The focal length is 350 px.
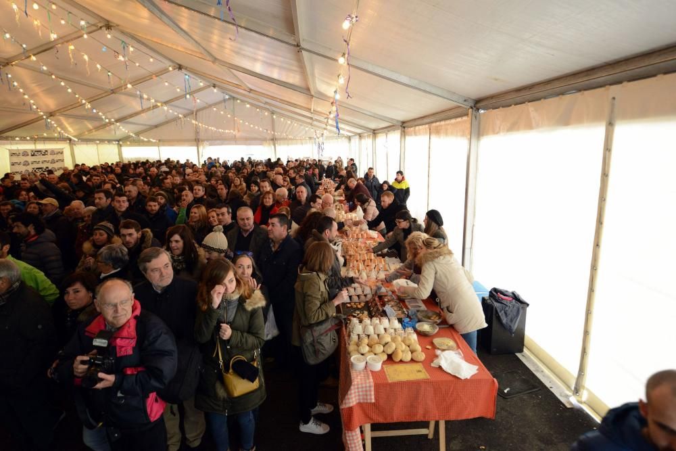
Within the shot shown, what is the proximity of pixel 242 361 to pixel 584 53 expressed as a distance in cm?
321

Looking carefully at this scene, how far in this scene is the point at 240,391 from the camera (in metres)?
2.30

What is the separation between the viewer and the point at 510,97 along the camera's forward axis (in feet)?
13.1

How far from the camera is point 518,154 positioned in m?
3.99

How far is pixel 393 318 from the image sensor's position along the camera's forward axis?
2934 mm

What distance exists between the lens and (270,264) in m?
3.34

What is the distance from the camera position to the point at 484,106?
15.6 ft

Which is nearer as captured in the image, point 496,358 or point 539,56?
point 539,56

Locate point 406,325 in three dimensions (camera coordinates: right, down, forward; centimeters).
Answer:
(58, 84, 295)

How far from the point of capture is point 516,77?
3.51 metres

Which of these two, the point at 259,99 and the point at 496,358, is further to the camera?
the point at 259,99

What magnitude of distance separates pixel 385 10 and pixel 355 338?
2834 millimetres

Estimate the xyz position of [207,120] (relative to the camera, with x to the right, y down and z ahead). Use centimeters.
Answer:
(-853, -691, 2292)

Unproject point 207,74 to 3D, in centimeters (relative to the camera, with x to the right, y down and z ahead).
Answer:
(-491, -569, 1320)

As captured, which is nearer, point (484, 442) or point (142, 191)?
point (484, 442)

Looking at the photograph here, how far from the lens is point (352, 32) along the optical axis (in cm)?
403

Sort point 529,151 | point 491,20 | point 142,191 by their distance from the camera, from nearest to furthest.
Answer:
1. point 491,20
2. point 529,151
3. point 142,191

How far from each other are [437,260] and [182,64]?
12899mm

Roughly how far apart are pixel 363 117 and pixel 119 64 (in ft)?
25.2

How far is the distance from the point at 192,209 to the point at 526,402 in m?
4.06

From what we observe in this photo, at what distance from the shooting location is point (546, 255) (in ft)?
11.6

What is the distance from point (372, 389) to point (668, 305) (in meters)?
1.96

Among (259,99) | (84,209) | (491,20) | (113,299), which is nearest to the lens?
(113,299)
